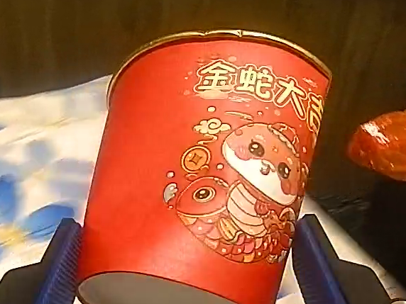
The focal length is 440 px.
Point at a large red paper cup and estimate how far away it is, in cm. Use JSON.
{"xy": [203, 183], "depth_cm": 10.2}
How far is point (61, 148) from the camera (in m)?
0.366
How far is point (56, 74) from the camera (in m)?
0.893
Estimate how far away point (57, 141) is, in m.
0.376
